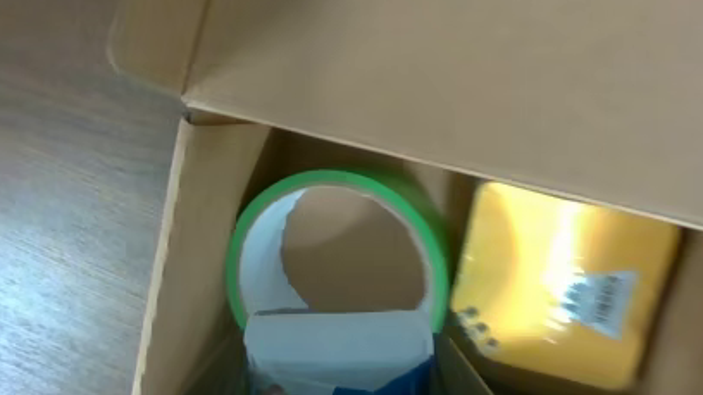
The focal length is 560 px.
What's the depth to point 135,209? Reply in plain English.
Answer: The depth is 29.5cm.
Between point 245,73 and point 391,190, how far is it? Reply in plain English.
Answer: It comes to 7.5cm.
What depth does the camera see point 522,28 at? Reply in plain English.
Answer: 15.7cm or so.
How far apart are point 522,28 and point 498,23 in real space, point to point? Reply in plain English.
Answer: Close to 0.7cm.
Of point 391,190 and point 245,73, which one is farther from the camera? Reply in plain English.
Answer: Point 391,190 is further away.
